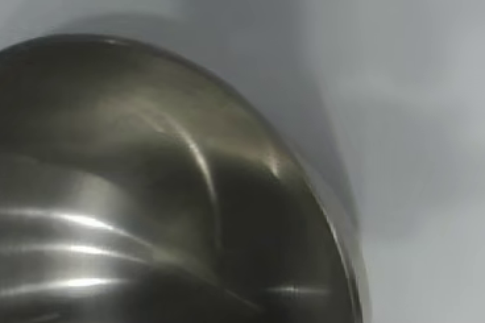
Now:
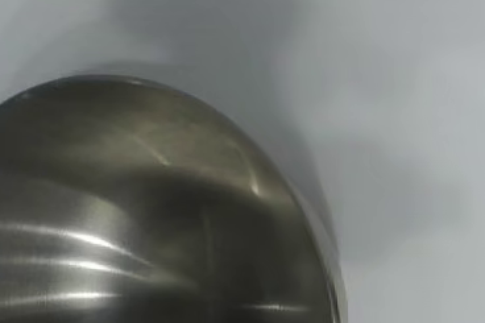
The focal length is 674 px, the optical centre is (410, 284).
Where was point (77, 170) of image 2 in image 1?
[65, 144]
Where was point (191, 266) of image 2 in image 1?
[198, 248]
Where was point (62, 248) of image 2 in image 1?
[53, 232]
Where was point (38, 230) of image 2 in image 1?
[25, 212]
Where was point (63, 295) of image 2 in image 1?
[58, 283]
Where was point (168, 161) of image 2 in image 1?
[169, 132]
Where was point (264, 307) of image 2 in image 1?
[278, 290]
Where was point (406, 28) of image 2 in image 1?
out of view
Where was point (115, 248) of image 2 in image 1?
[112, 229]
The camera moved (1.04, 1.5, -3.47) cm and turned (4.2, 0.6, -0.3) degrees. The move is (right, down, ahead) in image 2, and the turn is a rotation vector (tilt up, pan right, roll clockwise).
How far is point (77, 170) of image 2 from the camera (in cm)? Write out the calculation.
Same point in image 1: (65, 144)
Lens distortion: small
Without the rotation = (65, 144) rotated by (-4.2, -0.6, 0.3) degrees = (61, 192)
Parallax in y = 192 - 170 = 22 px
Pixels from centre = 192 - 284 = -92 px
Depth = (focal length * move down - pixels from centre * move ahead) / parallax = (674 * 1.5 - (-92) * (-3.47)) / 22 = (1011 - 319.24) / 22 = 691.76 / 22 = 31.4 cm
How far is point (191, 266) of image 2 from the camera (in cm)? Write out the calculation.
Same point in image 1: (198, 248)
Lens distortion: small
Without the rotation = (198, 248) rotated by (-4.2, -0.6, 0.3) degrees = (191, 296)
Parallax in y = 296 - 266 = 30 px
Pixels from centre = 296 - 284 = 12 px
Depth = (focal length * move down - pixels from centre * move ahead) / parallax = (674 * 1.5 - 12 * (-3.47)) / 30 = (1011 - (-41.64)) / 30 = 1052.64 / 30 = 35.1 cm
